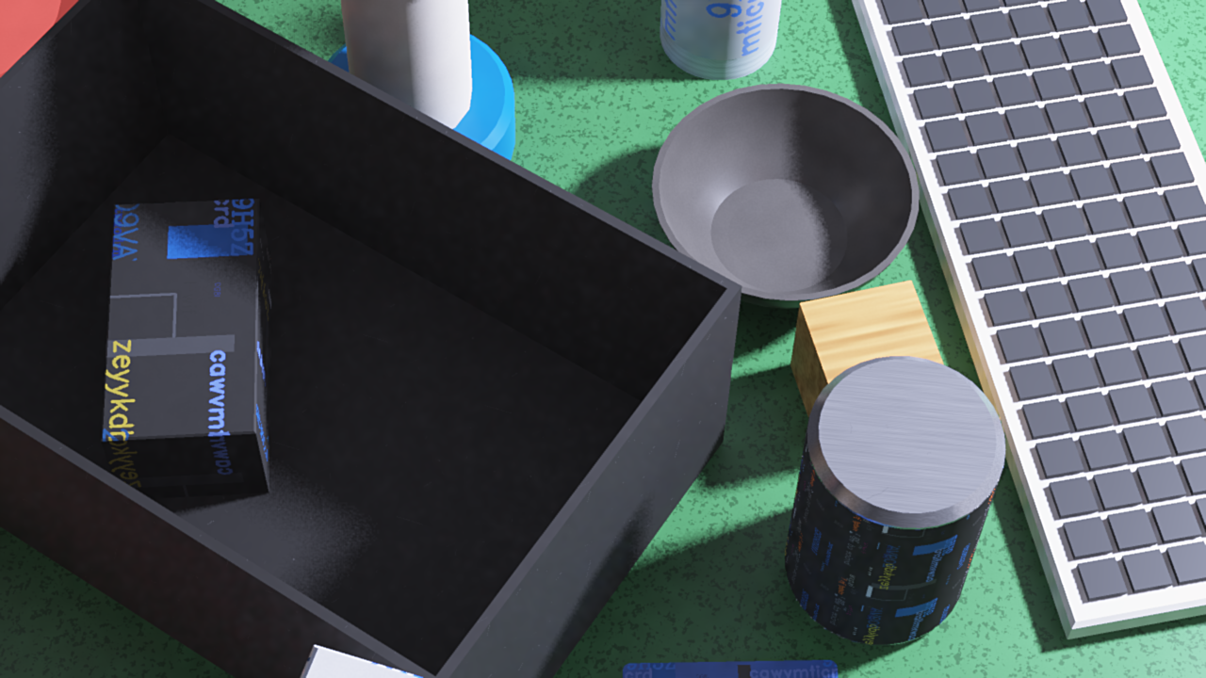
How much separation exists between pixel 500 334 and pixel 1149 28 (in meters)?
0.354

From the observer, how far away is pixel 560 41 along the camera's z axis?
1103 millimetres

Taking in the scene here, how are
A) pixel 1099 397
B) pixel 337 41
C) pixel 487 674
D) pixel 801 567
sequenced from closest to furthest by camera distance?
pixel 487 674
pixel 801 567
pixel 1099 397
pixel 337 41

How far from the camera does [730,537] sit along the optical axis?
96.5cm

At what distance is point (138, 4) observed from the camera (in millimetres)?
990

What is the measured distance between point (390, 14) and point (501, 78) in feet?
0.337

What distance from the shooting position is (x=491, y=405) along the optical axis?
3.258ft

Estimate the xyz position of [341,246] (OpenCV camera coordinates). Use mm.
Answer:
(-116, -41, 1035)

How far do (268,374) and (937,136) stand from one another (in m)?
0.319

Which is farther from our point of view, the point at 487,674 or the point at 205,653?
the point at 205,653

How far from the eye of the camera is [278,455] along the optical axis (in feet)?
3.210

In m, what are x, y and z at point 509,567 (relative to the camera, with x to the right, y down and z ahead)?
(-0.038, 0.093, 0.952)

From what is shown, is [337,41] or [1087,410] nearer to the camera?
[1087,410]

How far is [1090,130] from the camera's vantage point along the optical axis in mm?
1063

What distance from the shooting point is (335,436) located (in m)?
0.984

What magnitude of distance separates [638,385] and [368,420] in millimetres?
115

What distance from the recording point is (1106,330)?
1.001 metres
